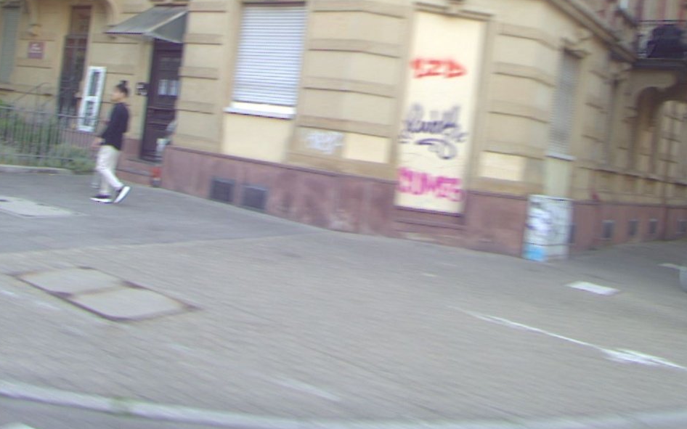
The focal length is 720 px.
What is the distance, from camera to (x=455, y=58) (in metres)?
11.9

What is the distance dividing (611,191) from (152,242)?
12.3 m

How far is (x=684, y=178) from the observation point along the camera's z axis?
24.4 meters

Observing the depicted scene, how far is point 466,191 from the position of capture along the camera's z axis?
12.0 m

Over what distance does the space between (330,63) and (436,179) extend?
2594 millimetres

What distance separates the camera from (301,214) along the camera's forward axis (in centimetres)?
1183

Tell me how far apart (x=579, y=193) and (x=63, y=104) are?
11.7 meters

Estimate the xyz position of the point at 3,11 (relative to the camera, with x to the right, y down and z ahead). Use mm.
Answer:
(-8839, -5067, 17988)

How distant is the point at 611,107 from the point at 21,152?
13.4 m

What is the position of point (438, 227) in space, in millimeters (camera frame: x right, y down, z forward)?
(1556, 193, 11776)

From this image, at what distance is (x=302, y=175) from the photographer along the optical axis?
466 inches

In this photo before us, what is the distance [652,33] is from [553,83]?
6.33 metres

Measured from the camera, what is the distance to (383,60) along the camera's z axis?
37.8 ft

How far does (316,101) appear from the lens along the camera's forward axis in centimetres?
1191

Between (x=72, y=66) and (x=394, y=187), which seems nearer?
(x=394, y=187)

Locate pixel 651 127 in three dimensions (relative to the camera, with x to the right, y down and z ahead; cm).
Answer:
(834, -228, 1957)

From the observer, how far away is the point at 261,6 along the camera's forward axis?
12.8 metres

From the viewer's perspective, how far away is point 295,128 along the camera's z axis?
12.1 m

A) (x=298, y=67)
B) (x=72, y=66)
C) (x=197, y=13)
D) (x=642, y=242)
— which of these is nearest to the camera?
(x=298, y=67)

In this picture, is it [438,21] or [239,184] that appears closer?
[438,21]

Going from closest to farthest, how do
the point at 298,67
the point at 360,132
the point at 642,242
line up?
the point at 360,132, the point at 298,67, the point at 642,242

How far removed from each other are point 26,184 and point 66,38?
17.3 feet

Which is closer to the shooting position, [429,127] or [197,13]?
[429,127]
